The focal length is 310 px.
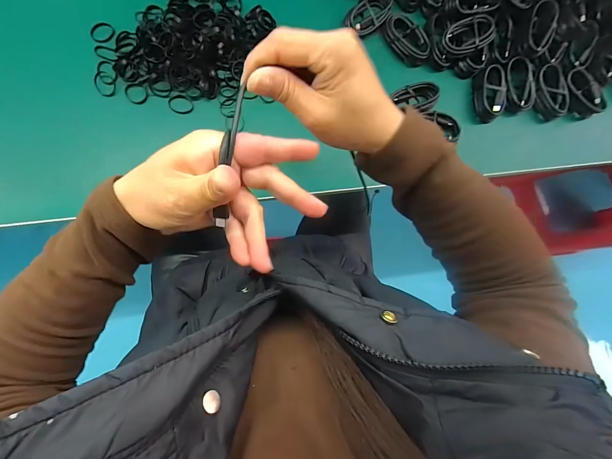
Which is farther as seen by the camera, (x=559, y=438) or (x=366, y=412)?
(x=366, y=412)

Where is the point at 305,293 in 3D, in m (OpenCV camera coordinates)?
(-0.001, 0.045, 0.218)

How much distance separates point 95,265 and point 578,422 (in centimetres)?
29.5

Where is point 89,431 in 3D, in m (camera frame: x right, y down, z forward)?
(-0.079, 0.073, 0.110)

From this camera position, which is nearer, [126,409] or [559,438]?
[126,409]

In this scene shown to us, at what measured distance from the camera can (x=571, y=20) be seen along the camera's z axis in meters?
0.426

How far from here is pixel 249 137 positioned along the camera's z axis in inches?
8.06

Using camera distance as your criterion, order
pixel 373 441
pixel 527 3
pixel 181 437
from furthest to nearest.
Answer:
pixel 527 3 > pixel 373 441 > pixel 181 437

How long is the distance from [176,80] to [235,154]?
23.7cm

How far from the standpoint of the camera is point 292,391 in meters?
0.191

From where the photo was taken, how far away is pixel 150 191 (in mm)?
194

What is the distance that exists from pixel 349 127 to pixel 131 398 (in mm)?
201

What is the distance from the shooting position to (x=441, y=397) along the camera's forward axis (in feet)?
0.561

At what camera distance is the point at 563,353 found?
0.255 metres

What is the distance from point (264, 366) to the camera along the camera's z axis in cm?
20.3

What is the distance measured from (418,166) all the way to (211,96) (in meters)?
0.277

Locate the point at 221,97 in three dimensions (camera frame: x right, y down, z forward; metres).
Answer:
(-0.108, -0.167, 0.384)

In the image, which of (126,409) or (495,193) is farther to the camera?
(495,193)

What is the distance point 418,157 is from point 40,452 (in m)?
0.252

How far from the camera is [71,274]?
21.6 centimetres

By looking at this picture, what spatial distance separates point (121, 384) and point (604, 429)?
0.214 meters

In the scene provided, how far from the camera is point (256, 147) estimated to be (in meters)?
0.204

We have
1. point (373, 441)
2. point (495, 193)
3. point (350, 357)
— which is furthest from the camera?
point (495, 193)
